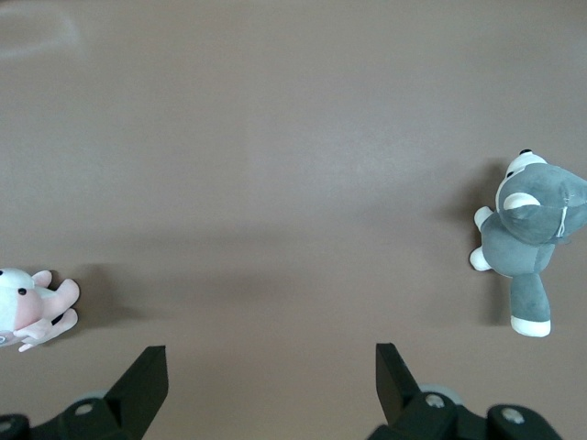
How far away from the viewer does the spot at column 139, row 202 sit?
63.0 cm
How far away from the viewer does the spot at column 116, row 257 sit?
64.0 cm
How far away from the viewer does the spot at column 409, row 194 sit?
61.3 cm
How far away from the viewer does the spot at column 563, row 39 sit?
58.0 cm
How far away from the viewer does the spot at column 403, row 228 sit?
61.9 cm
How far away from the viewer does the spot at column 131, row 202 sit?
63.0 cm
